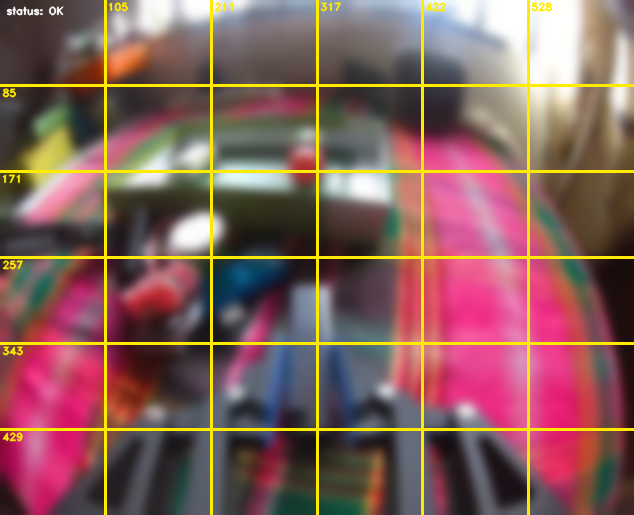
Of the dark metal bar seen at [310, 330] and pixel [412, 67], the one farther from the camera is pixel [412, 67].
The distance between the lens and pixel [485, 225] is 19.4 cm.
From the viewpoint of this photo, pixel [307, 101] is 43.7 cm away.
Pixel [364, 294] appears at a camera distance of 14.8 cm.
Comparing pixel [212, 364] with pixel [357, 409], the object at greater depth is pixel [212, 364].
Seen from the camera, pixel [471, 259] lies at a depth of 16.7 cm.
